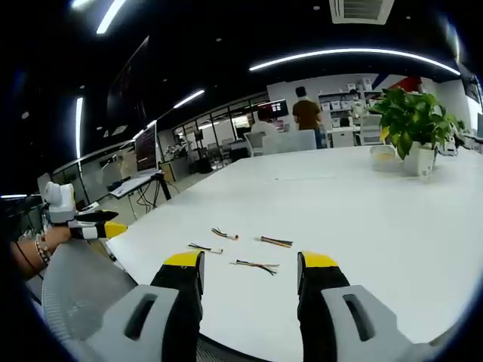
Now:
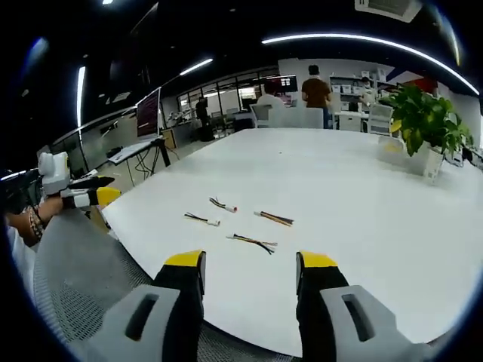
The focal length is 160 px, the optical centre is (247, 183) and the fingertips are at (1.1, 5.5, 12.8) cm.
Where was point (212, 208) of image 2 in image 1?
[214, 238]
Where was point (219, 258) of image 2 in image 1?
[223, 283]
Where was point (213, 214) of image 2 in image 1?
[215, 243]
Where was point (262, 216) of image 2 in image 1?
[262, 241]
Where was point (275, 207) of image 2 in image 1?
[275, 231]
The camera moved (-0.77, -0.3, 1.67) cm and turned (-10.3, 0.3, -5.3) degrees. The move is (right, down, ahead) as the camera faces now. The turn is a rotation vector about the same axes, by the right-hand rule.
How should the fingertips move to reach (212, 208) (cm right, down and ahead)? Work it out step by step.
In image 1: (214, 238)
Lens distortion: small
With the camera's turn undone = (214, 238) rotated by (10.3, -0.3, 5.3) degrees = (211, 204)
Shift in y = 204 − 208 = -4 px, too small to triangulate
Estimated depth ≈ 35.6 cm
Right of the camera ≈ -8.0 cm
Down from the camera ≈ 5.6 cm
From the fingertips = (right, down, depth) − fingertips = (-8.0, 5.6, 35.6) − (1.1, 5.5, 12.8) = (-9.1, 0.1, 22.8) cm
Between the fingers? no
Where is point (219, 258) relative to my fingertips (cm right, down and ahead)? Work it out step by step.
In image 1: (223, 283)
Lens distortion: too large to triangulate
Estimated depth ≈ 23.2 cm
Right of the camera ≈ -4.5 cm
Down from the camera ≈ 11.8 cm
From the fingertips = (right, down, depth) − fingertips = (-4.5, 11.8, 23.2) − (1.1, 5.5, 12.8) = (-5.6, 6.3, 10.4) cm
Between the fingers? no
